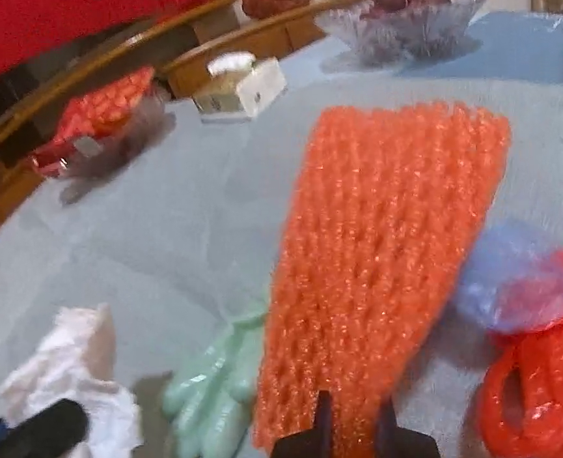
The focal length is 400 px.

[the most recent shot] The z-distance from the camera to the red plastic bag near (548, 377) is ten centimetres.
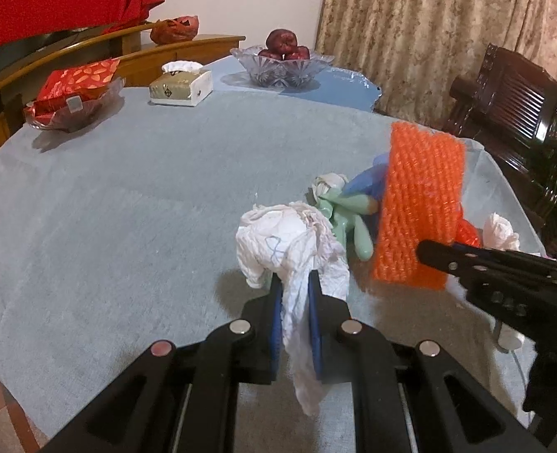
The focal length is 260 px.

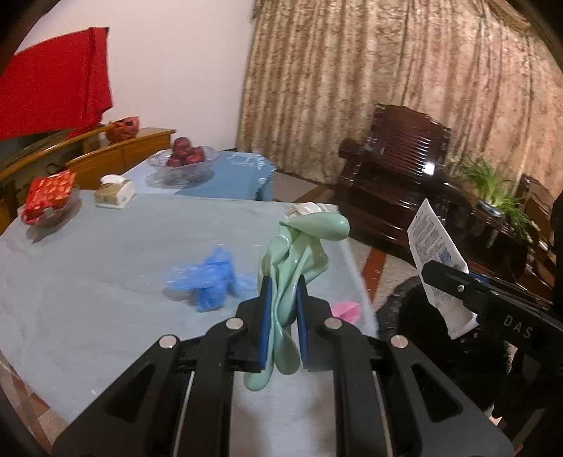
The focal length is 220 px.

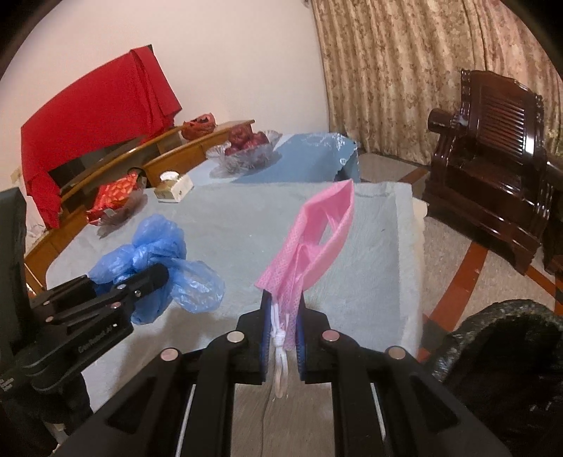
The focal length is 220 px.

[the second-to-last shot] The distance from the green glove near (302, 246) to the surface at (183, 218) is forty-five centimetres.
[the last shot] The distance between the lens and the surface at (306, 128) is two hundred sixteen centimetres.
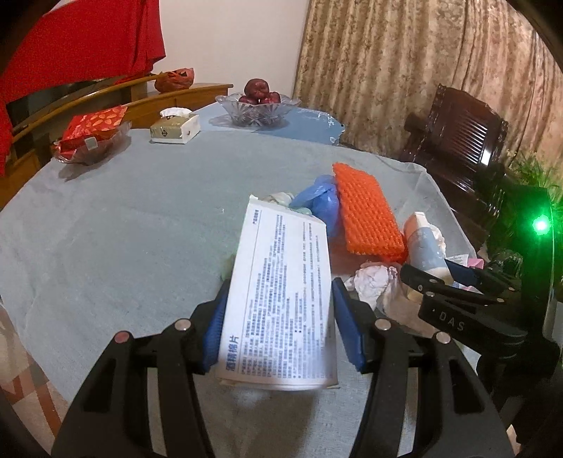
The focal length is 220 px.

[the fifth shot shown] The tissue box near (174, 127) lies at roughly forty-four centimetres from the camera.
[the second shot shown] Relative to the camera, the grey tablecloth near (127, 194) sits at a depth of twenty-six centimetres.
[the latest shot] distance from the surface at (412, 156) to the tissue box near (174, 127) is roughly one hundred twenty-six centimetres
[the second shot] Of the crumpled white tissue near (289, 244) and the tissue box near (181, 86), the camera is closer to the crumpled white tissue.
